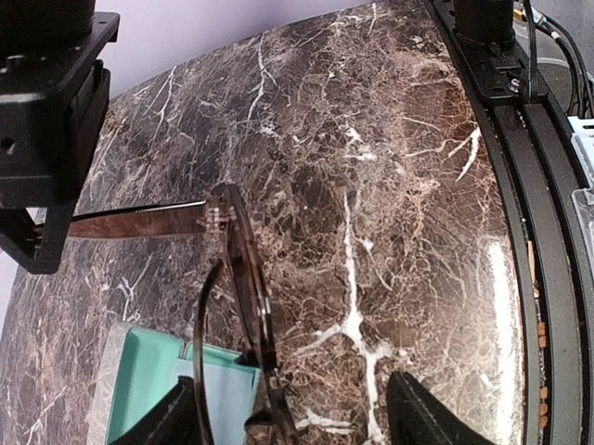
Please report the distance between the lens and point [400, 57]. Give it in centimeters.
Approximately 29.1 cm.
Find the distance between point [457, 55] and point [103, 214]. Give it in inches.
Close to 13.2 in.
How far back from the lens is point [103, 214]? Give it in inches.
Point [103, 214] sits about 4.5 in away.
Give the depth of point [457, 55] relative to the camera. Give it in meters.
Estimated at 0.265 m.
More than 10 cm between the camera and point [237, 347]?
Yes.
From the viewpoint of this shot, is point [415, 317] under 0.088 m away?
No.
